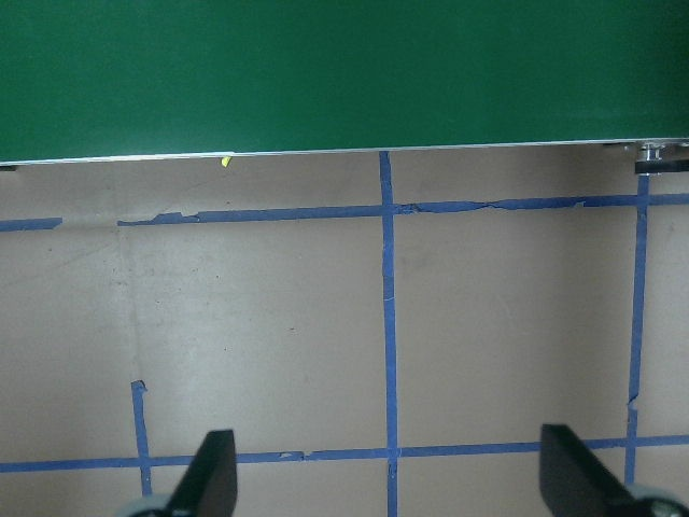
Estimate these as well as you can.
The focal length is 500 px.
3D distance between point (665, 330) and point (468, 219) (centimeters): 22.4
camera-to-point (665, 330) distance (centimeters): 48.3
Euclidean distance point (181, 54) to point (183, 68) (centimeters): 1.0
sensor-to-point (615, 322) distance (centimeters): 48.1
Euclidean distance point (61, 88) to point (397, 100) (centimeters): 25.5
